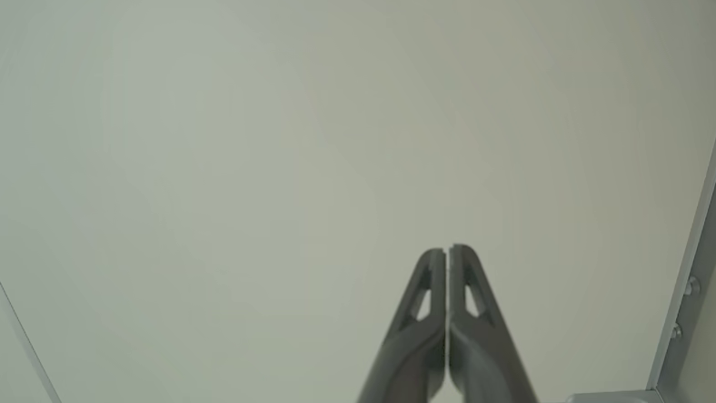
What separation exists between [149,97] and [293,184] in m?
0.221

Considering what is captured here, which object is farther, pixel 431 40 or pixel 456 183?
pixel 456 183

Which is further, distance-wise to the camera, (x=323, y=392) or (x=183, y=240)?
(x=323, y=392)

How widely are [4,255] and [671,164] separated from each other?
3.466 feet

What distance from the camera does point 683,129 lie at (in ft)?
1.960

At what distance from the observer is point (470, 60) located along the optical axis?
60.8cm

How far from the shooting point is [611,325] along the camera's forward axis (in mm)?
743

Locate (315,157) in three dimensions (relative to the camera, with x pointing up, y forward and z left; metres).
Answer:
(0.064, 0.688, 0.059)

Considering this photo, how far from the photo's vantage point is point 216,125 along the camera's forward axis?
683mm

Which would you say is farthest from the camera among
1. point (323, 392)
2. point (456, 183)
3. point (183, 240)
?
point (323, 392)

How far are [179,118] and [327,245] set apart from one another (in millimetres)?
278

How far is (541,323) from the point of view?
75.8cm

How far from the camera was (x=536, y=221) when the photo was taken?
0.684 meters

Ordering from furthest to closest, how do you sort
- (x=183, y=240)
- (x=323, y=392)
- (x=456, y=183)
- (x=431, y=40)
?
(x=323, y=392) → (x=183, y=240) → (x=456, y=183) → (x=431, y=40)

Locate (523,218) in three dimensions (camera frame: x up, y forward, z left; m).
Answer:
(-0.028, 0.685, -0.268)

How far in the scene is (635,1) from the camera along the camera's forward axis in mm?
547

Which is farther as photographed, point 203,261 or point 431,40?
point 203,261

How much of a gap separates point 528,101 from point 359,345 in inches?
20.37

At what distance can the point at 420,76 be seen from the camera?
2.049 feet

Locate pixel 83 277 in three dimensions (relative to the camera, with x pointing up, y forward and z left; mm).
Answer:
(-124, 800, 437)

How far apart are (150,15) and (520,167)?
1.776 feet

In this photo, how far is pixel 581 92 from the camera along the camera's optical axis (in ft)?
1.972

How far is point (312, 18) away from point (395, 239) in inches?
13.53
